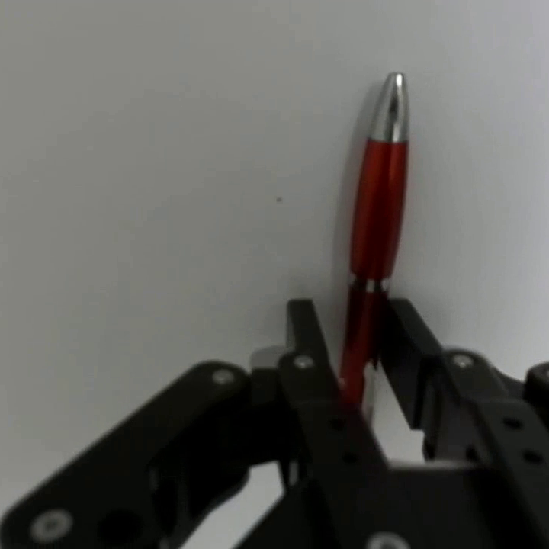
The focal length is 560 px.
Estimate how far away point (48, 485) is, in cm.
8.9
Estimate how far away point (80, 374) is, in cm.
19.9
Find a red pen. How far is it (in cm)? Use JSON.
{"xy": [380, 206], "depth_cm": 14.8}
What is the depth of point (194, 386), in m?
0.116
